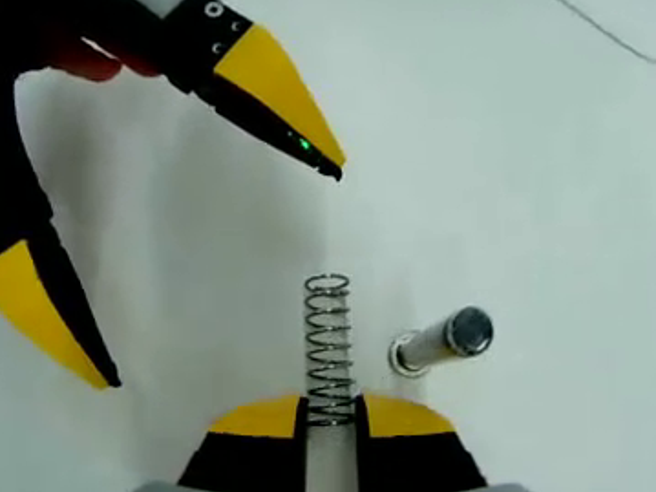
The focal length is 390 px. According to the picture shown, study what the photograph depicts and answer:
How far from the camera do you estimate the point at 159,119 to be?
166 millimetres

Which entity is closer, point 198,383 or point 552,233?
point 198,383

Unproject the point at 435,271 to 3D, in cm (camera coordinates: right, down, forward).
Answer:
(4.1, 1.0, 14.3)

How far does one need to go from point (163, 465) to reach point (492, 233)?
0.156 m

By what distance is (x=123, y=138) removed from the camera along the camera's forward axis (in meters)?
0.162

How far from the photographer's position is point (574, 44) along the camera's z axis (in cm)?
20.0

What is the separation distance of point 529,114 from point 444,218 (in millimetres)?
84

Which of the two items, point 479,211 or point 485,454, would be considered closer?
point 485,454

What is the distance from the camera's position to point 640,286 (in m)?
0.141

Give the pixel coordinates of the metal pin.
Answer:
[439, 341]

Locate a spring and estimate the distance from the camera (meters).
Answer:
(329, 320), 0.136 meters

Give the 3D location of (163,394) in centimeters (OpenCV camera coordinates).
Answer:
(-5.9, 5.5, 12.4)

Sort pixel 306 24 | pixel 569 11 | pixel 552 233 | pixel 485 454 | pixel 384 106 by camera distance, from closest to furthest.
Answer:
pixel 485 454, pixel 552 233, pixel 384 106, pixel 306 24, pixel 569 11

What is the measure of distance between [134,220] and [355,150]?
99 millimetres

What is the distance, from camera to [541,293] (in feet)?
0.460

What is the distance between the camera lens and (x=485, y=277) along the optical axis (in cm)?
14.3

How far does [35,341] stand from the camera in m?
0.079

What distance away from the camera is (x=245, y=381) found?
127 millimetres

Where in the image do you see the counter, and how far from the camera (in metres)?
[618, 183], 0.161 metres

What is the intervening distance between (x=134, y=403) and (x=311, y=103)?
0.397 ft
